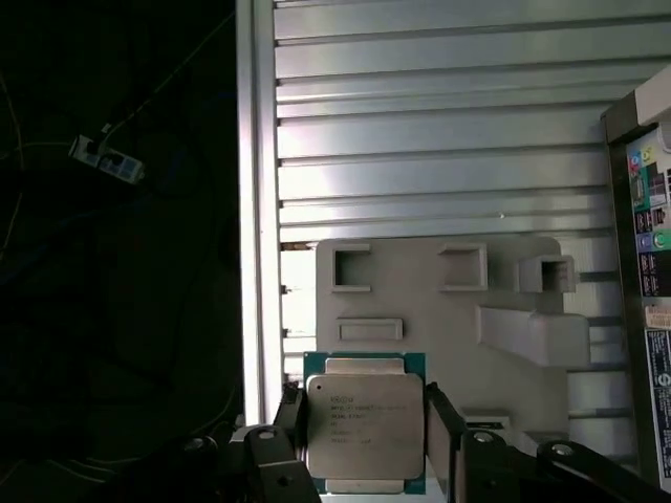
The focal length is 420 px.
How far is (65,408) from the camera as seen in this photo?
47.76 inches

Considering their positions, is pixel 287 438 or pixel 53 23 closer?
pixel 287 438

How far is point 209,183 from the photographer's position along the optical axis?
1.24m

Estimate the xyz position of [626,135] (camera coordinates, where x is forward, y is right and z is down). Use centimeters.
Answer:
(34.2, 24.4, -10.3)

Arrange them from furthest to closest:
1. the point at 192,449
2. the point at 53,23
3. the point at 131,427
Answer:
the point at 53,23 → the point at 131,427 → the point at 192,449

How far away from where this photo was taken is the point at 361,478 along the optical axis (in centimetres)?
14.5

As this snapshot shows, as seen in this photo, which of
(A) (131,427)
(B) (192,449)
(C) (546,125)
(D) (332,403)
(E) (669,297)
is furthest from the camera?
(A) (131,427)

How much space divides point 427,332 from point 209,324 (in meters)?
0.96

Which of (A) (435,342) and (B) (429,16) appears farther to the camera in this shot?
(B) (429,16)

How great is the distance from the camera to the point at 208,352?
47.41 inches

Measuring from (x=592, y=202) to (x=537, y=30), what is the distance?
17.0 cm

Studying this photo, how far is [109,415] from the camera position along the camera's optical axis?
120.8cm

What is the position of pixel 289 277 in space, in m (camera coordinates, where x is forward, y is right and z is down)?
(0.382, -0.040, 0.016)

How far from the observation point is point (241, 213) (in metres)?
0.39

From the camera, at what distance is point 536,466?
103 millimetres

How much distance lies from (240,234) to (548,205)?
11.15 inches

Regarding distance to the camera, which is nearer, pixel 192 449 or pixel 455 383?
pixel 192 449

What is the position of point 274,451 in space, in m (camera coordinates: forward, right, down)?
(0.098, -0.014, 0.045)

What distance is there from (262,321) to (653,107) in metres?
0.36

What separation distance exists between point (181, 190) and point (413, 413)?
48.13 inches

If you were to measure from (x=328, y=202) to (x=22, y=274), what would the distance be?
49.92 inches

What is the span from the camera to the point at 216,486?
0.10 meters

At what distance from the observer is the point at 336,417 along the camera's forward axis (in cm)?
14.6
